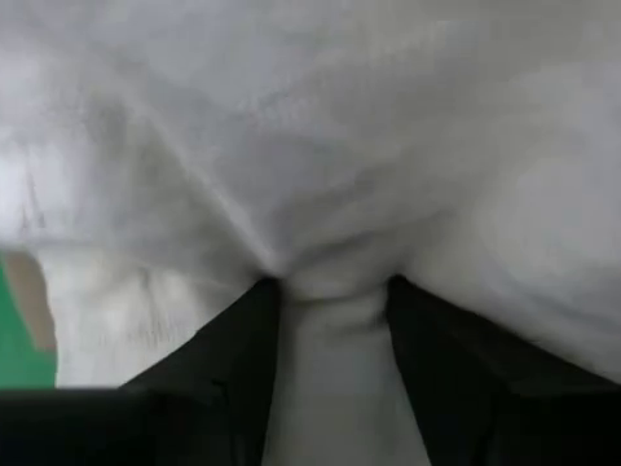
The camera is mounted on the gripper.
Give me the in-plane correction for aiming the gripper at the white shirt at pixel 330,304.
0 millimetres to the left / 1 millimetre up
How far away from the viewer does the white shirt at pixel 330,304 sit?
108 millimetres
